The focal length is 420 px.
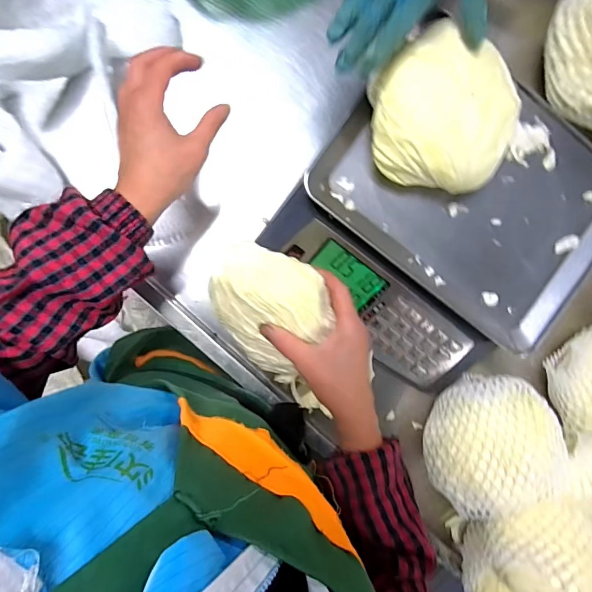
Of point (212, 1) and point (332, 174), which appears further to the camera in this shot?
point (212, 1)

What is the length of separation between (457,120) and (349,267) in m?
0.189

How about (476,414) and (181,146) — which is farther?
(476,414)

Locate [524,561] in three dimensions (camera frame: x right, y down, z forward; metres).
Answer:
(0.269, 0.313, 0.477)

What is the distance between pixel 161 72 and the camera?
0.356 metres

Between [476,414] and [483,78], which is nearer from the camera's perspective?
[483,78]

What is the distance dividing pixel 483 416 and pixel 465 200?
264 millimetres

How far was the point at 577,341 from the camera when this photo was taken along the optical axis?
1.882ft

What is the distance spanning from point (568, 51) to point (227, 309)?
51.7 centimetres

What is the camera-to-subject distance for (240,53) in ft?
1.812

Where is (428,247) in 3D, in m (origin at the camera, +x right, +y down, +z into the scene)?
(0.149, -0.054, 0.472)

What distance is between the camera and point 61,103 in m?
0.515

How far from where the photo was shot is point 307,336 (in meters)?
0.395

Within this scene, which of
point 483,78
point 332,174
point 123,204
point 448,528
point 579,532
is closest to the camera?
point 123,204

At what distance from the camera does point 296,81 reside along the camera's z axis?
56.6 cm

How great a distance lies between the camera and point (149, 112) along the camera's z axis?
34.4cm

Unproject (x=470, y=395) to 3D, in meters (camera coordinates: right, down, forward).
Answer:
(0.220, 0.127, 0.522)

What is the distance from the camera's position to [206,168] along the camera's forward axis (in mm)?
632

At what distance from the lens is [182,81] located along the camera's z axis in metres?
0.554

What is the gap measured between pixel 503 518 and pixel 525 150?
1.445ft

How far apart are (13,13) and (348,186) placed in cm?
43.8

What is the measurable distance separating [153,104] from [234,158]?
28.2cm

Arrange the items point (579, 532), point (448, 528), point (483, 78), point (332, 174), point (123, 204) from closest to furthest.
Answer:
1. point (123, 204)
2. point (483, 78)
3. point (332, 174)
4. point (579, 532)
5. point (448, 528)
